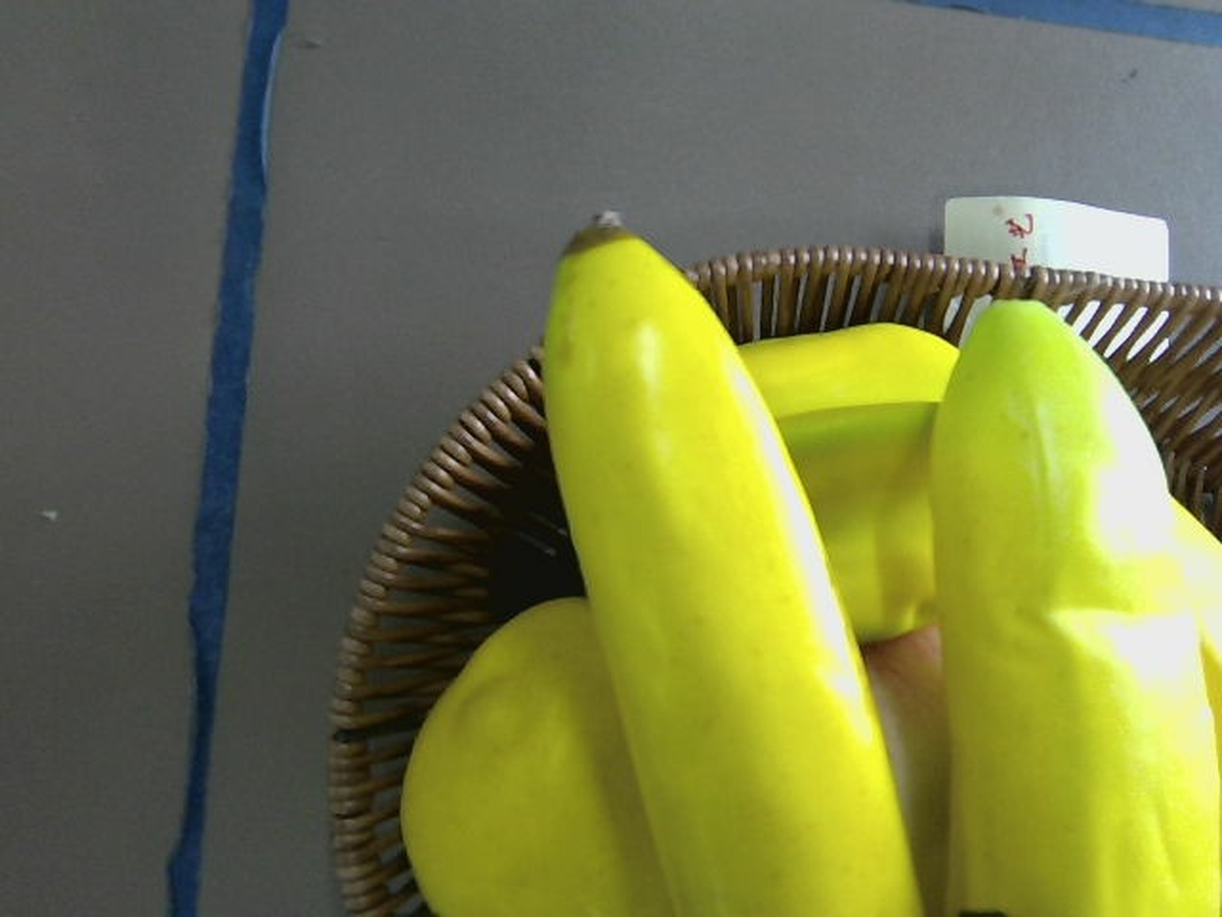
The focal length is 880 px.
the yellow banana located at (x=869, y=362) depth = 0.190 m
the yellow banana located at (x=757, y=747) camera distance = 0.126 m
